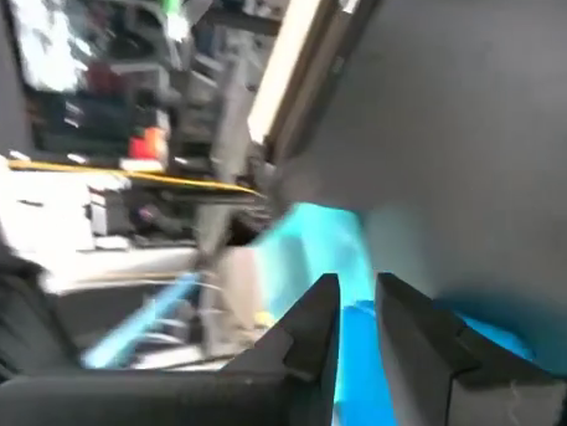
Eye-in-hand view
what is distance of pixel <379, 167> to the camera approx. 367 mm
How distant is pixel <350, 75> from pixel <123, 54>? approx. 2868 mm
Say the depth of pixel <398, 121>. approx. 339 mm
